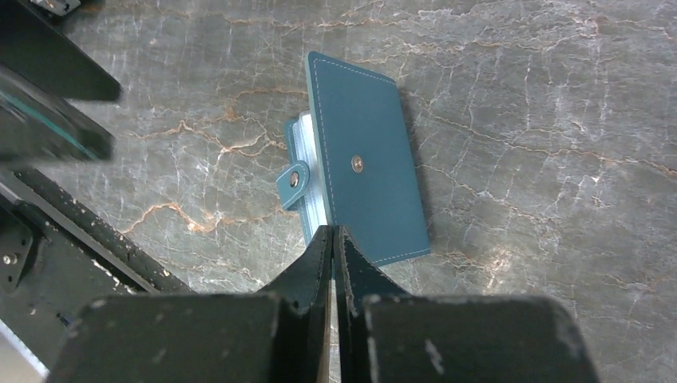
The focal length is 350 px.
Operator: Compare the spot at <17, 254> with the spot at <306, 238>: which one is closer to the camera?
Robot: The spot at <306, 238>
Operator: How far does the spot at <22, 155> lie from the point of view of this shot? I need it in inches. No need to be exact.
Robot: About 5 inches
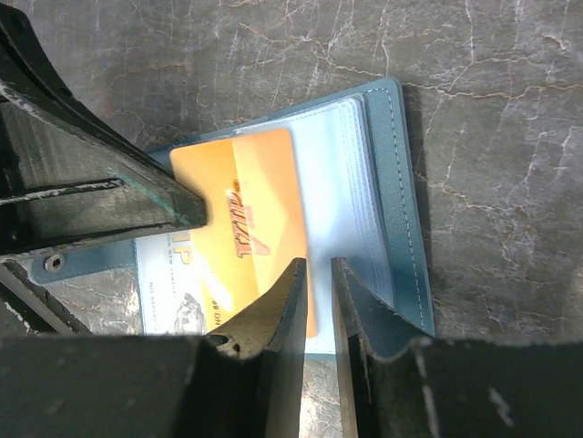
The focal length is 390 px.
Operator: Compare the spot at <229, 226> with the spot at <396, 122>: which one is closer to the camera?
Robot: The spot at <396, 122>
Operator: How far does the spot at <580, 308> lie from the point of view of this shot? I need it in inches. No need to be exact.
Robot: About 4 inches
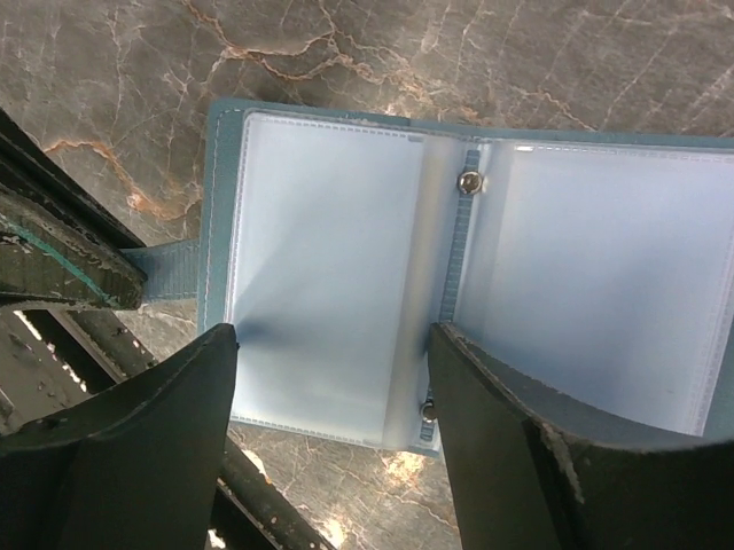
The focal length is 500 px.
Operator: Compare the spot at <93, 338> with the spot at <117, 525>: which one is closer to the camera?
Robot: The spot at <117, 525>
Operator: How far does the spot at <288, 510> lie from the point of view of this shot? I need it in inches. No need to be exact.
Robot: About 7 inches
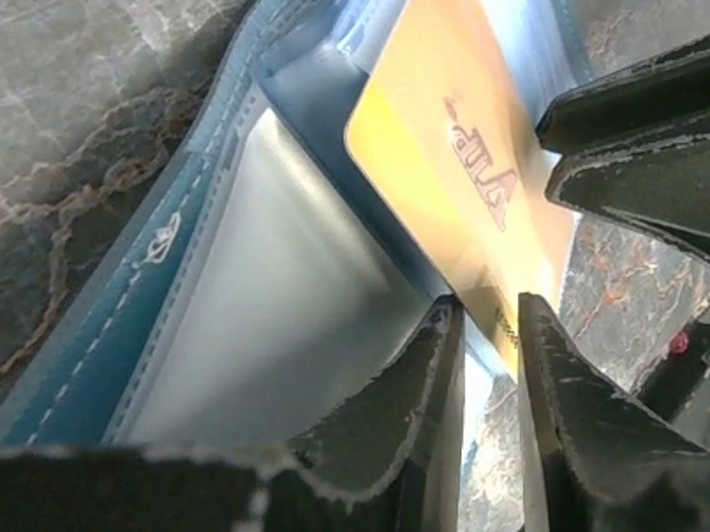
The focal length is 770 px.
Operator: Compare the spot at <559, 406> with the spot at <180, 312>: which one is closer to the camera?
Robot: The spot at <559, 406>
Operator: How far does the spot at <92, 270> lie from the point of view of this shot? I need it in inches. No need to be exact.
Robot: About 5 inches
